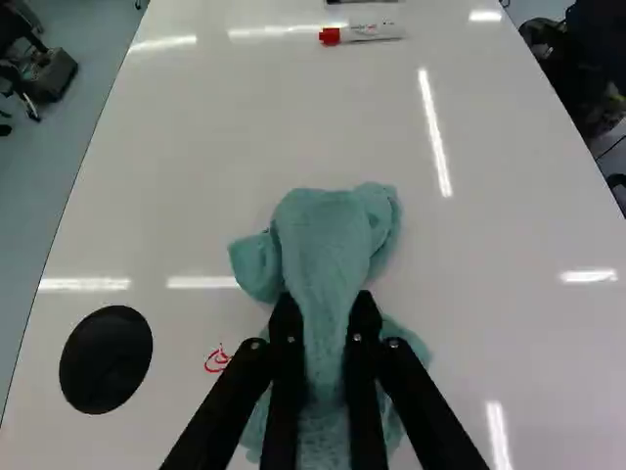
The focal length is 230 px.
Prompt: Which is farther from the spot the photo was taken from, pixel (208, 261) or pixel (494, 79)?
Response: pixel (494, 79)

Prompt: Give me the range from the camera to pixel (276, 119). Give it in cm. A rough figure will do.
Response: about 29 centimetres

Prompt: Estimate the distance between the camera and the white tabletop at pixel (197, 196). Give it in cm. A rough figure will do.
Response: about 26 centimetres

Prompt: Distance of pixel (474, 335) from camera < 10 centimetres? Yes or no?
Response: no

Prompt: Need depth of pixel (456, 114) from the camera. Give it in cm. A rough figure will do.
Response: about 28 centimetres

